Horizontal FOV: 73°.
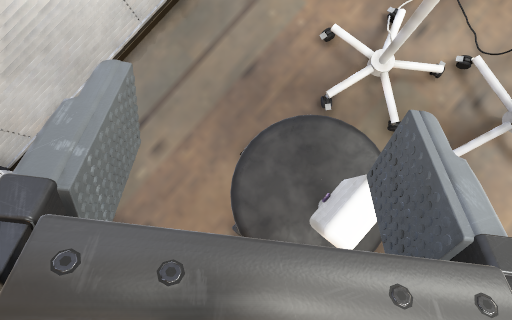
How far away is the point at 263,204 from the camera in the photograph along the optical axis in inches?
26.78

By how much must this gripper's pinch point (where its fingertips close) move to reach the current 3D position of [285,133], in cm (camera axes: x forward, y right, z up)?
(56.2, 5.5, 4.1)

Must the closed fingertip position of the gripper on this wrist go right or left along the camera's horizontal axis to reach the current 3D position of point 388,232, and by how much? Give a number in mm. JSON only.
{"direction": "right", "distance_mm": 43}

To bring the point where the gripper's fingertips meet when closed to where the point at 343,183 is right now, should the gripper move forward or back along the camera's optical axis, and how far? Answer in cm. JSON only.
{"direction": "forward", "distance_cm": 40.4}

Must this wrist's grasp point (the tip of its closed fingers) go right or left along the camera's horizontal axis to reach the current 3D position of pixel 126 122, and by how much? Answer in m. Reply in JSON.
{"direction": "left", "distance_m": 0.047}

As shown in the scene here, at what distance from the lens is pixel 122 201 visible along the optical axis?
4.138 ft

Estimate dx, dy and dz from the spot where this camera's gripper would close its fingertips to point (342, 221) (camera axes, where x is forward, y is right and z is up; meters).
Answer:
(0.272, 0.097, -0.084)

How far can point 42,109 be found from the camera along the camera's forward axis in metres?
1.182

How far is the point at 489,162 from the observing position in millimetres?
1214

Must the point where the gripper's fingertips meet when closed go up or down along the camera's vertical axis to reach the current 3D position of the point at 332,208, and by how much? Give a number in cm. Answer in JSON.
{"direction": "down", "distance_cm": 7.6}

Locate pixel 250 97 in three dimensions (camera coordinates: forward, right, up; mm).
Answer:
(1280, -20, 231)

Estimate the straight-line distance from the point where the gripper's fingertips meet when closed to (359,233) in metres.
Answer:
0.310

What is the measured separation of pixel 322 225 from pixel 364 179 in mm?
76

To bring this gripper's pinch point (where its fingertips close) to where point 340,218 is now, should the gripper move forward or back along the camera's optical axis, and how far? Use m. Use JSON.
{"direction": "forward", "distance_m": 0.274}

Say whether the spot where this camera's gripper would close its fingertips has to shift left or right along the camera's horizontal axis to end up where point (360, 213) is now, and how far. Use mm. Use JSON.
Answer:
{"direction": "right", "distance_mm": 118}

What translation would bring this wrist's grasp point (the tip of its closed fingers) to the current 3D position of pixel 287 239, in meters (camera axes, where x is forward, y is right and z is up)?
(0.540, 0.057, -0.167)

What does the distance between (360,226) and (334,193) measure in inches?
5.40

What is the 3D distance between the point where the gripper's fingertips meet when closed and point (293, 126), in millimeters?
570

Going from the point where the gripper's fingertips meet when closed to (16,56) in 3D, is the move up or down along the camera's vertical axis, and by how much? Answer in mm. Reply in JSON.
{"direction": "up", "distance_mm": 272}

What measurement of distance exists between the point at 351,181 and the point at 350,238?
0.106 m
